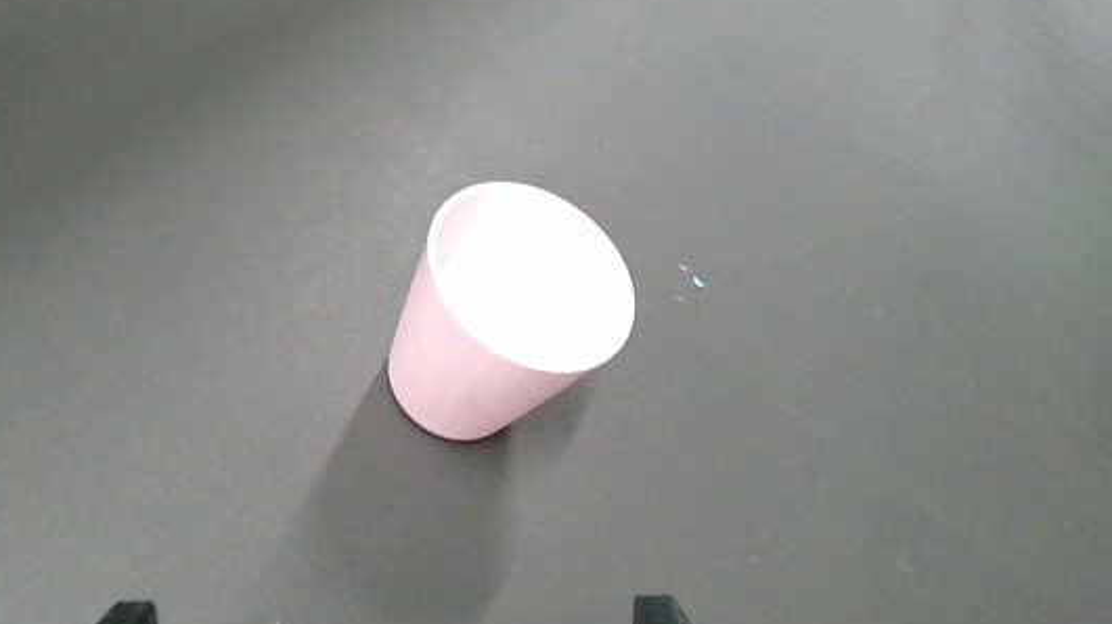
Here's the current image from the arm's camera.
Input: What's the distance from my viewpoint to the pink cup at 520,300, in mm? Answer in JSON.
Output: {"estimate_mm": 309}
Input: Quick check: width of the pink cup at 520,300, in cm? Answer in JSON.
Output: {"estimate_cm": 7.1}
